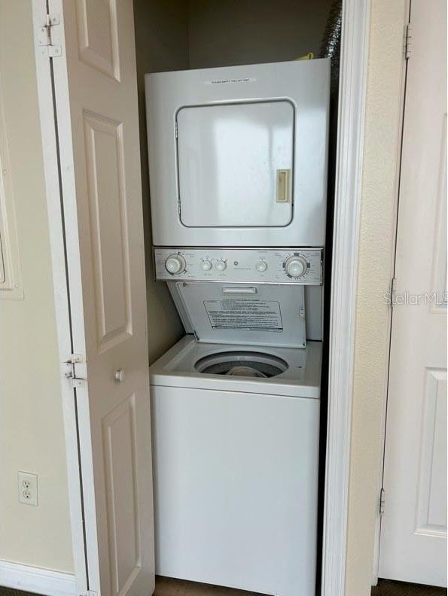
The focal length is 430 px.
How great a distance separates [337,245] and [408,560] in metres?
1.35

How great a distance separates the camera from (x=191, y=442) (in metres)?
1.68

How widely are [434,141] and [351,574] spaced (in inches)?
58.7

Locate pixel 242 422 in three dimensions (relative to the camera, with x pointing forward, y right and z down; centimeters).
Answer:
(161, 7, 47)

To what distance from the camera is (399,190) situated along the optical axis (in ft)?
4.89

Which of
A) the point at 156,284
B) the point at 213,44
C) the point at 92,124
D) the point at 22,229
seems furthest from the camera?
the point at 213,44

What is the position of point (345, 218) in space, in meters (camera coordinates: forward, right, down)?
(1.29, 0.37, -0.24)

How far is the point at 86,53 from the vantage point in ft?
3.89

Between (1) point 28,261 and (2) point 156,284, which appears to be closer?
(1) point 28,261

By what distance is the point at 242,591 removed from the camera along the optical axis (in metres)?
1.78

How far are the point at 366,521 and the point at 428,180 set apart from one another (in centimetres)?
117

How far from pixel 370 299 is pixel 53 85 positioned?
106 cm

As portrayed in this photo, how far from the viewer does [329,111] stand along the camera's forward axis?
1581mm

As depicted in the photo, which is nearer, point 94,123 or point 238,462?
point 94,123

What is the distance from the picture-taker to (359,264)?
131 cm

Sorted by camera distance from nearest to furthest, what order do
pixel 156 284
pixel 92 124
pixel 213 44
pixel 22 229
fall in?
1. pixel 92 124
2. pixel 22 229
3. pixel 156 284
4. pixel 213 44

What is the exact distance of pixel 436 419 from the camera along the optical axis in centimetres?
161

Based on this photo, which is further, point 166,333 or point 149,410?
point 166,333

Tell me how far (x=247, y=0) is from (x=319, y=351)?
183 cm

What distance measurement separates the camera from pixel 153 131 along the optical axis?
1708 mm

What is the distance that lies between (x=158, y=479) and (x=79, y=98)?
1416 mm

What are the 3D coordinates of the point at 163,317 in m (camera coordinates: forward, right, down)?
(2.00, -0.28, 0.09)

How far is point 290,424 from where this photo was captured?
156 centimetres
